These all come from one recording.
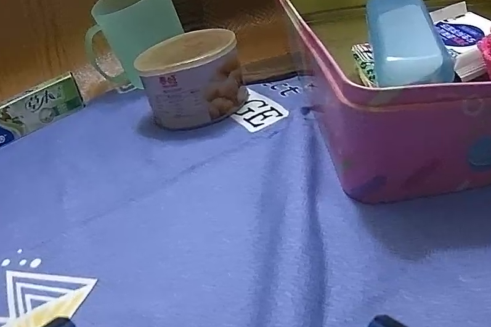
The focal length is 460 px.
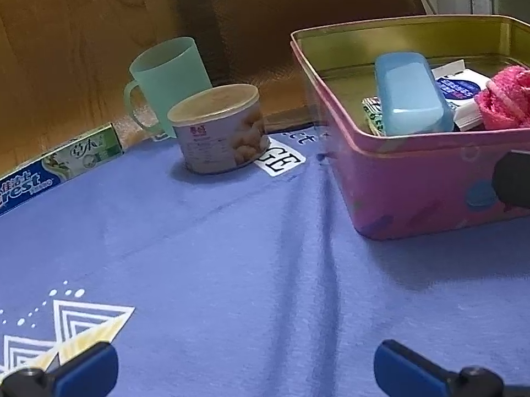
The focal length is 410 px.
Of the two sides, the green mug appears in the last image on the left.
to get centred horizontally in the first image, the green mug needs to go right.
